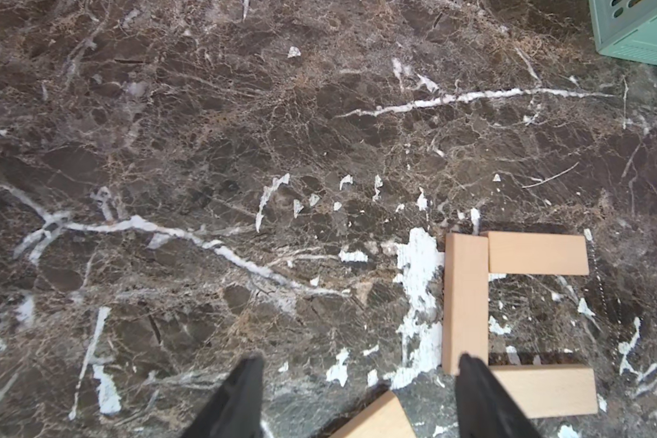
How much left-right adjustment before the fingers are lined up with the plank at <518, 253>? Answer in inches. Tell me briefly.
That's 4.7 inches to the right.
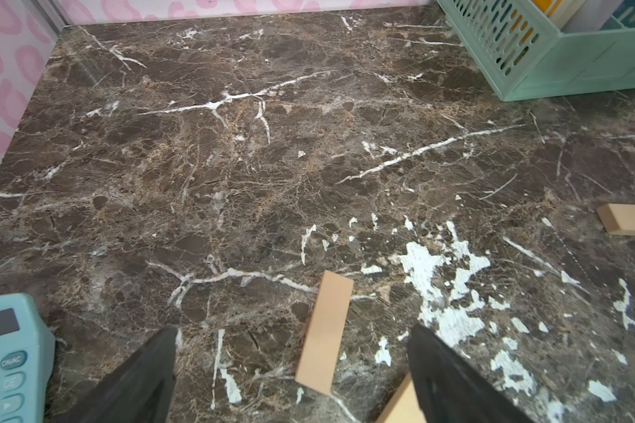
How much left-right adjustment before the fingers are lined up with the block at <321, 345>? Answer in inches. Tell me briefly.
That's 1.0 inches to the right.
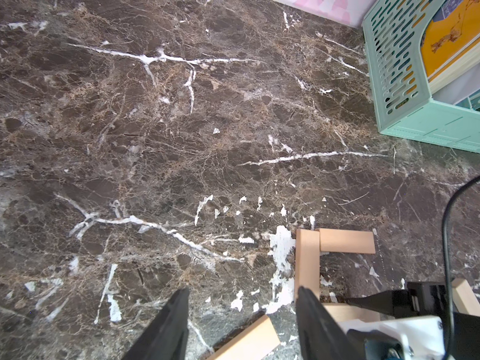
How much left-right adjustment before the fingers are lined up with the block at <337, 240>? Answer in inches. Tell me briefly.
That's 5.1 inches to the right.
